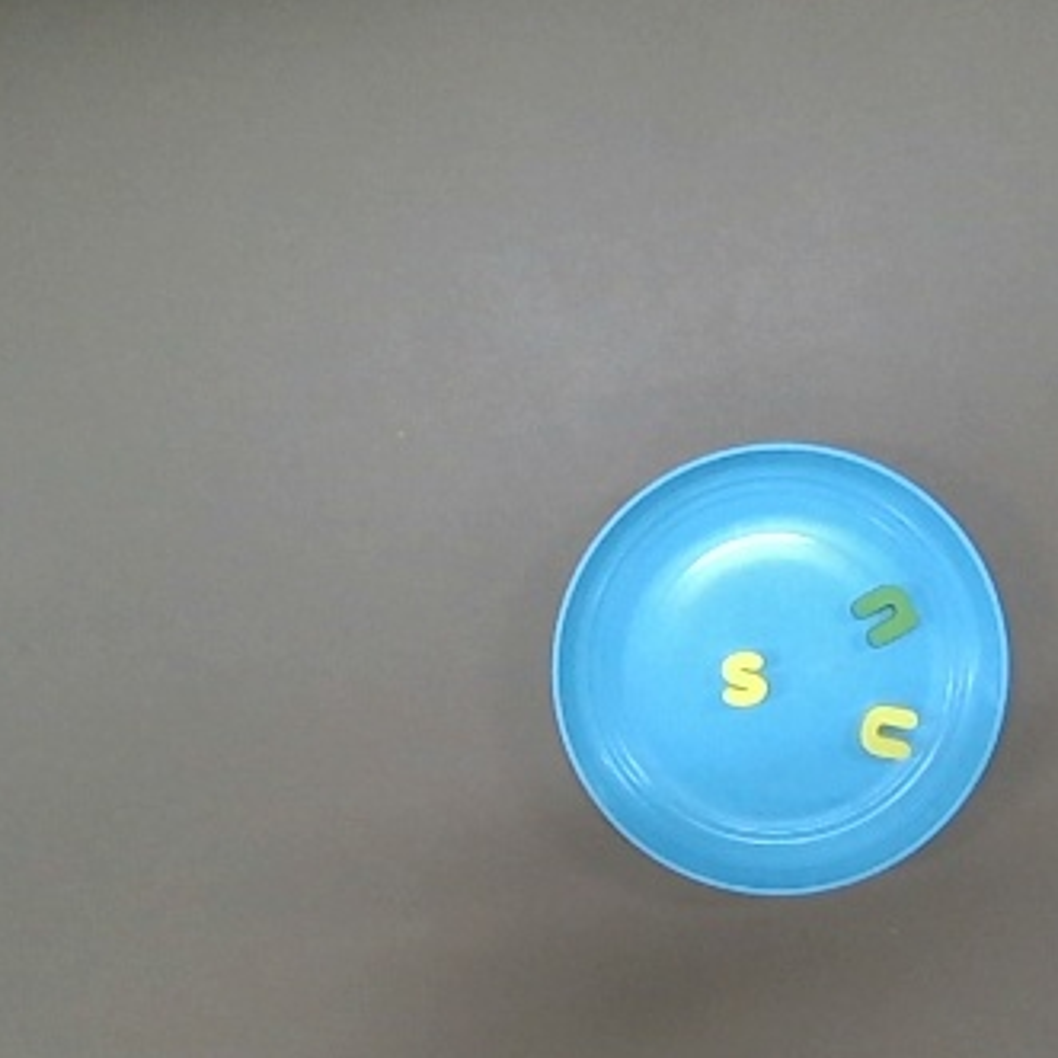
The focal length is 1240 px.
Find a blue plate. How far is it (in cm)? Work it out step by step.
Pixel: (781, 676)
Edges: (554, 669), (1008, 669)
Apparent span = 1008 - 554 = 454 px
True span ≈ 19.7 cm
Depth = focal length × true span / apparent span = 1240 × 19.7 / 454 = 53.8 cm
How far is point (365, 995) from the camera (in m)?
0.578
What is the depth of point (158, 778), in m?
0.568
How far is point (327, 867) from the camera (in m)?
0.572
